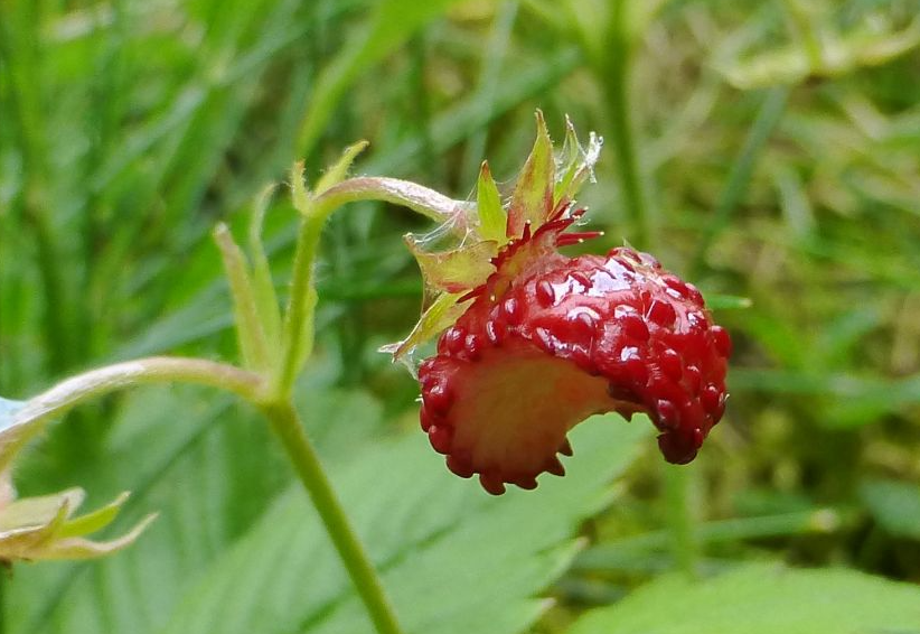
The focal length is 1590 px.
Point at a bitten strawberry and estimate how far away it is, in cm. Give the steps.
Pixel: (556, 335)
Opposite edges: (412, 244), (711, 426)
Span in pixels = sqrt((711 - 412)^2 + (426 - 244)^2) = 350 px
True span: about 1.3 cm
Depth = focal length * true span / span in pixels = 1590 * 1.3 / 350 = 5.9 cm
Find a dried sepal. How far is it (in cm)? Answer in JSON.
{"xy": [534, 185], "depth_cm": 6.1}
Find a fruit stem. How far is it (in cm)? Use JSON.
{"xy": [299, 308], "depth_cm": 6.6}
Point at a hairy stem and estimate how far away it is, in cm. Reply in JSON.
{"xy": [138, 376], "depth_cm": 6.6}
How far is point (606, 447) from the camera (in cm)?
8.8
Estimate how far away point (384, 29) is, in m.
0.093
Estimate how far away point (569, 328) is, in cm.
5.7
